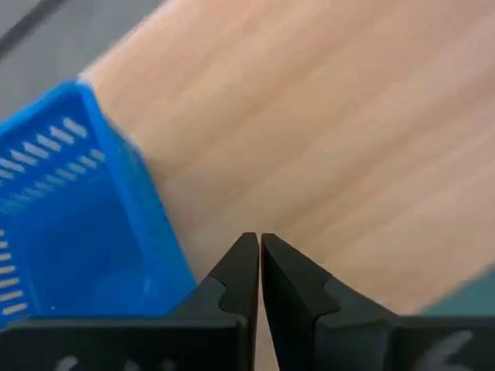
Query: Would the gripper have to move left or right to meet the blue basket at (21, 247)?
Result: Left, that's it.
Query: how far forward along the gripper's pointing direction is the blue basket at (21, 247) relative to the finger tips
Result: 7.7 cm from the fingertips.
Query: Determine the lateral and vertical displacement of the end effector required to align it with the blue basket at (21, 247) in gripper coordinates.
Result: Move the gripper 13.4 cm to the left and 4.5 cm down.
